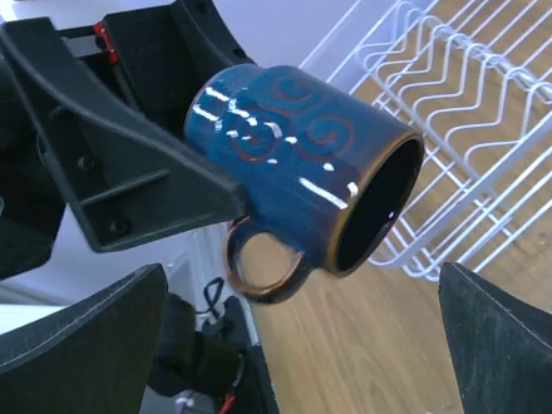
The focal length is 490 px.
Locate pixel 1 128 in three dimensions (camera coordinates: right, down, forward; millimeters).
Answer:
(-147, -42, 278)

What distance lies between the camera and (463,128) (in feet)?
1.60

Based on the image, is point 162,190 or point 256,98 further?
point 162,190

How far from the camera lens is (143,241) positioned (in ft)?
0.69

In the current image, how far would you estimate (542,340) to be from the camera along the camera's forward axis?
81 millimetres

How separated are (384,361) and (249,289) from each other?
0.29 m

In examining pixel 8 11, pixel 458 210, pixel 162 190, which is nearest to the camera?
pixel 162 190

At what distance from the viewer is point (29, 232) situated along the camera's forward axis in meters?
0.32

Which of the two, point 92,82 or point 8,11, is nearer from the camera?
point 92,82

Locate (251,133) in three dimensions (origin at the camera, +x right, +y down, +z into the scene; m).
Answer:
(-0.008, -0.026, 0.174)

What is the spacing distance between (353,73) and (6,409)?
0.68 meters

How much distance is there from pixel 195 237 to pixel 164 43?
0.57 metres

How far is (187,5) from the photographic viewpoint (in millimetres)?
257

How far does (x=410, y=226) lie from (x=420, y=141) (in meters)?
0.32

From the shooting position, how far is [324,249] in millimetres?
165

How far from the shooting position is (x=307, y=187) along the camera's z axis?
0.16 m

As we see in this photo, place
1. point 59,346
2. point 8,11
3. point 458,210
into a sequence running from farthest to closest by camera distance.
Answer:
point 458,210 > point 8,11 > point 59,346

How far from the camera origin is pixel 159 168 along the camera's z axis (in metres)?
0.19

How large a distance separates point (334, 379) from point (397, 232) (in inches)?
6.11

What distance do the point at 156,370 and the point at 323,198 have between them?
0.39 meters

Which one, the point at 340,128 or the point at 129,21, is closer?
the point at 340,128

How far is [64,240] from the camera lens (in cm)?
77.2

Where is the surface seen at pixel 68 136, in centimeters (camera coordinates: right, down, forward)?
(-8.5, -2.9, 21.1)
